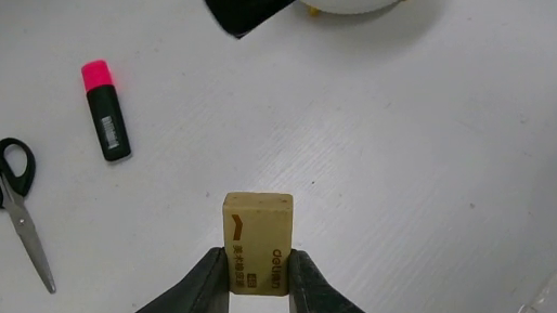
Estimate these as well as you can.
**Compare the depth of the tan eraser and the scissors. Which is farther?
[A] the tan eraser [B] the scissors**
[B] the scissors

